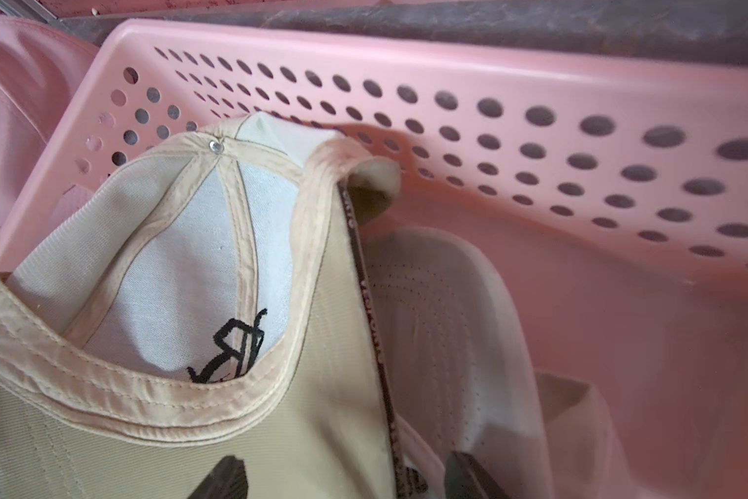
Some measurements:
Question: Looking at this image, would you say the baseball cap at (171,342) sits more than 0.06 m from the gripper's fingertips in a direct line?
Options: No | Yes
Answer: Yes

Question: Relative to the pink basket at (627,180), how far left/right, up/down and forward/back is the baseball cap at (171,342), using the camera's directions?
Options: 0.182 m left / 0.060 m up / 0.080 m forward | 0.182 m left / 0.060 m down / 0.080 m forward | 0.182 m right / 0.060 m up / 0.080 m forward | 0.182 m right / 0.060 m down / 0.080 m forward
Answer: 0.182 m left / 0.060 m down / 0.080 m forward

